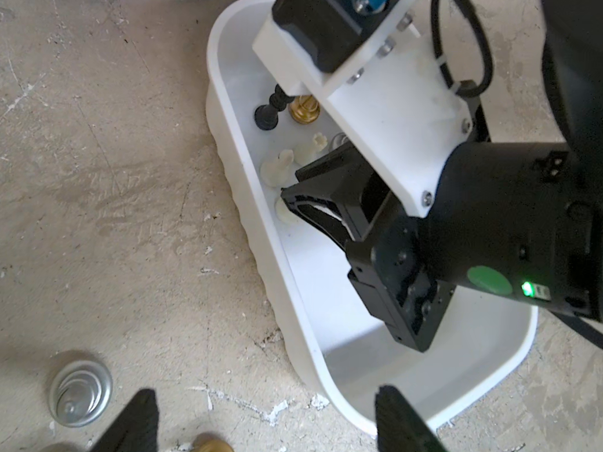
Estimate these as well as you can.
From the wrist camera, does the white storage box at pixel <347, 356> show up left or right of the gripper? Right
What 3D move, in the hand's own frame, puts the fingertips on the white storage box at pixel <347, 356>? Right 4.9cm, down 11.9cm and forward 11.9cm
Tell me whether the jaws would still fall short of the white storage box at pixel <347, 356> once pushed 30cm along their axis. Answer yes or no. No
